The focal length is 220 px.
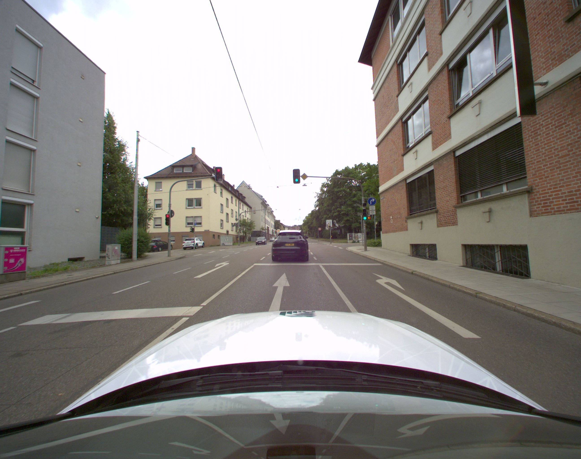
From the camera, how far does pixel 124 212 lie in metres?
16.4

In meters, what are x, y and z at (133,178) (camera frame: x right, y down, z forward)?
(-12.81, -3.89, 17.34)

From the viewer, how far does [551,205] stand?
18.0 ft

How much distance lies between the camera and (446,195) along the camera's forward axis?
30.4 ft

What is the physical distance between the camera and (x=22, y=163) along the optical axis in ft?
34.6

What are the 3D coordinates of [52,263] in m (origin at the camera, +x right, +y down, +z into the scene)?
(-12.88, 1.87, 11.56)

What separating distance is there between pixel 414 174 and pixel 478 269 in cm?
624

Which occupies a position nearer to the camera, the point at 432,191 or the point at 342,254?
the point at 432,191

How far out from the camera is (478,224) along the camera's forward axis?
763 centimetres

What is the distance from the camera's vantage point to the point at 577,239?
4.99 metres

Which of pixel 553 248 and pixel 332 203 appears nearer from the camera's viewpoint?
pixel 553 248

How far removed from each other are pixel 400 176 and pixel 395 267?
6556 mm

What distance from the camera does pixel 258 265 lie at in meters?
9.82

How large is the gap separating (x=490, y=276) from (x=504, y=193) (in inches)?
98.6

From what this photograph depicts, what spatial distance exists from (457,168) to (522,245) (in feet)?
12.0

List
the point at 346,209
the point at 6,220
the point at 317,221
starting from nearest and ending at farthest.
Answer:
the point at 6,220, the point at 346,209, the point at 317,221

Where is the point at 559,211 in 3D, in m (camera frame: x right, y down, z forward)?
(6.49, -0.39, 5.33)

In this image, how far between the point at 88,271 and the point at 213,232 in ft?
84.5

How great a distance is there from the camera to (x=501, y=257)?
7026mm

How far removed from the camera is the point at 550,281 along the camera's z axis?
18.2 feet

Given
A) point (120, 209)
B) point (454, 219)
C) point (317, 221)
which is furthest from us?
point (317, 221)

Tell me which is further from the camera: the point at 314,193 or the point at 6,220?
the point at 314,193

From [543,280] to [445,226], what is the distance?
4.01 m
